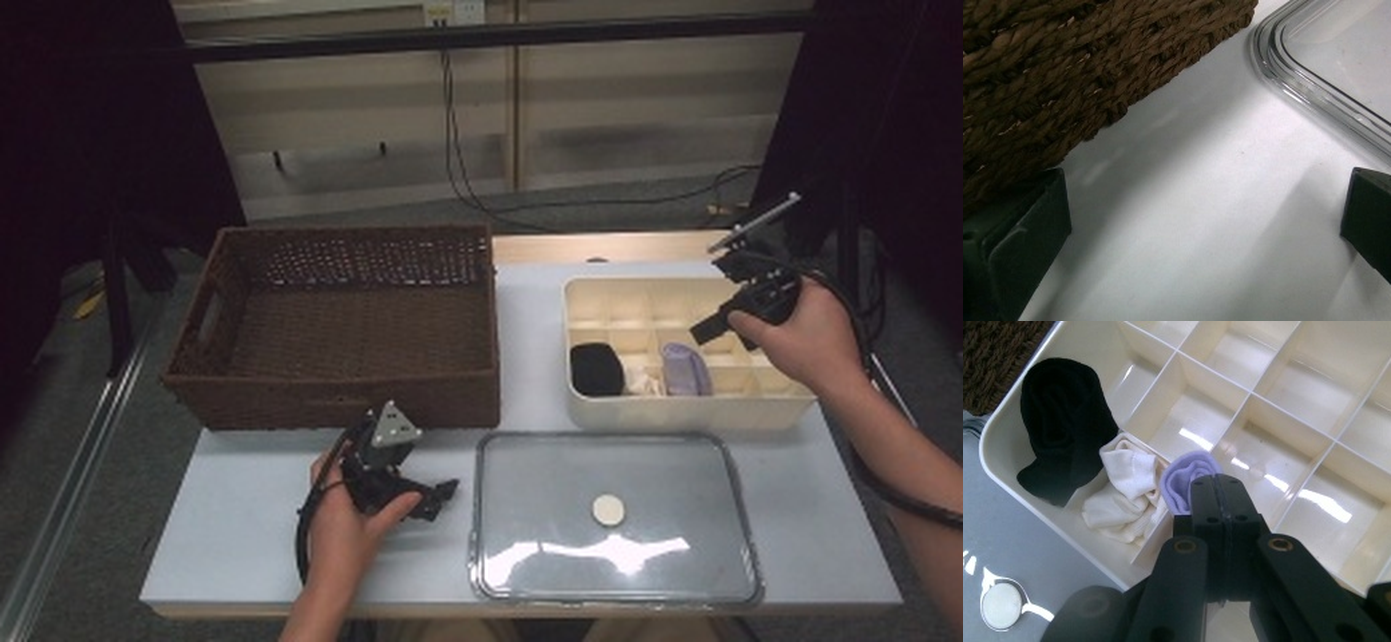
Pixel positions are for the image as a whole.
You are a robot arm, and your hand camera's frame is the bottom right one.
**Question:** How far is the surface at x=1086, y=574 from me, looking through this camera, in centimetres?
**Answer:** approx. 23.1 cm

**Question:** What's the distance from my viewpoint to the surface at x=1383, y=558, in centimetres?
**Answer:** approx. 15.3 cm

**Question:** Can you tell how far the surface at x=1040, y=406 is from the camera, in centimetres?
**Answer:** approx. 17.3 cm

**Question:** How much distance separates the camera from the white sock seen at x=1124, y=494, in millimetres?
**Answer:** approx. 188 mm

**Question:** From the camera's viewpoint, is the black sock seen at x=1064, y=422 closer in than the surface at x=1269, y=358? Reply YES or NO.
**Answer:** YES

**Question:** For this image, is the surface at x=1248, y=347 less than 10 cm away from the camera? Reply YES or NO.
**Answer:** NO

